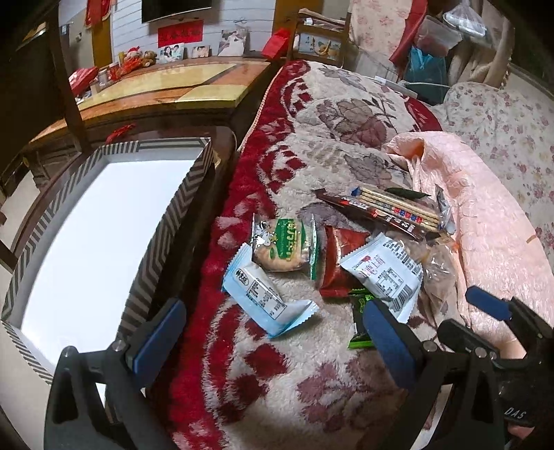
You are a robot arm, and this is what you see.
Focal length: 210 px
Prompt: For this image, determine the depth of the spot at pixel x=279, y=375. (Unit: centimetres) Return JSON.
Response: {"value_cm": 14.8}

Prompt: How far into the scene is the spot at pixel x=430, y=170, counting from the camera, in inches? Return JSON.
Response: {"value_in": 11.8}

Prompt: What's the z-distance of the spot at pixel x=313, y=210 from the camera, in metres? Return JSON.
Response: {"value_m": 0.251}

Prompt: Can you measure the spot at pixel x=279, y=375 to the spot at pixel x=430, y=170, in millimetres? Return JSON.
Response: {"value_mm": 403}

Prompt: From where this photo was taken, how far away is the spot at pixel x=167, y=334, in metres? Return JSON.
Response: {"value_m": 0.083}

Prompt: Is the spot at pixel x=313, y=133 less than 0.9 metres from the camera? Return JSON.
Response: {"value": true}

